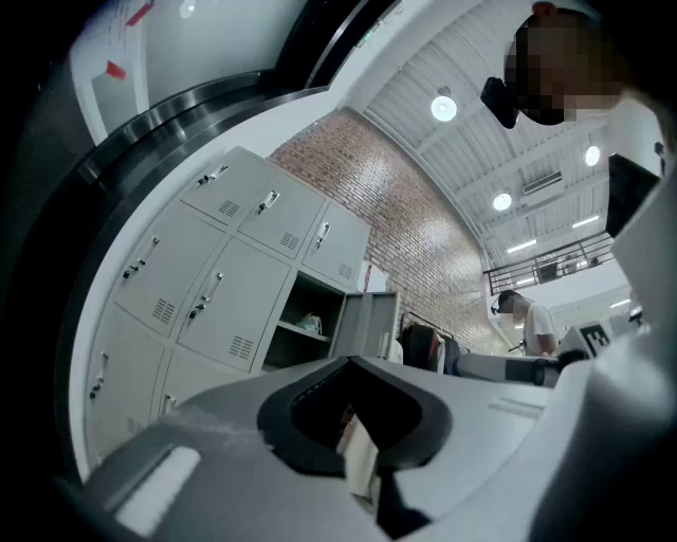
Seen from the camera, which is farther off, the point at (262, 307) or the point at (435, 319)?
the point at (435, 319)

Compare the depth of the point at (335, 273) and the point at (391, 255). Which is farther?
the point at (391, 255)

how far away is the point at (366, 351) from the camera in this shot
53 cm

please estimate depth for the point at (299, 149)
142 cm

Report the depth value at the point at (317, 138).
162 cm

